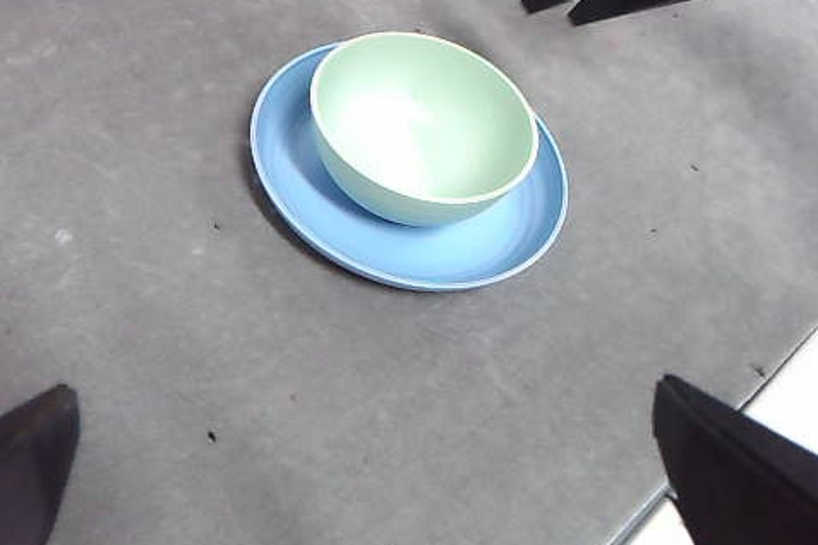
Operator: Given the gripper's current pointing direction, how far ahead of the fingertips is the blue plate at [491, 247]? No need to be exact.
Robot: 32 cm
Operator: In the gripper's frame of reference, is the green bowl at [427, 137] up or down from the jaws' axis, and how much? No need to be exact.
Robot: Down: 6 cm
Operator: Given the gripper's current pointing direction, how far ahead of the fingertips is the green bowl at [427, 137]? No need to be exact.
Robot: 40 cm
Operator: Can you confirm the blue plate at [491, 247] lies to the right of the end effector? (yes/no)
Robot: Yes
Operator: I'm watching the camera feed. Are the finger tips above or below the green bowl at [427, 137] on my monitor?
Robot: Below
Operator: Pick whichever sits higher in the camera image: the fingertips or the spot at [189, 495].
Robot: The fingertips
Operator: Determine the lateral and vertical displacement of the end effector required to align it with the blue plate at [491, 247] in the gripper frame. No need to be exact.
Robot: Right: 7 cm, down: 11 cm
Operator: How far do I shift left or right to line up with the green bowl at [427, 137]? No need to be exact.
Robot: Right: 4 cm
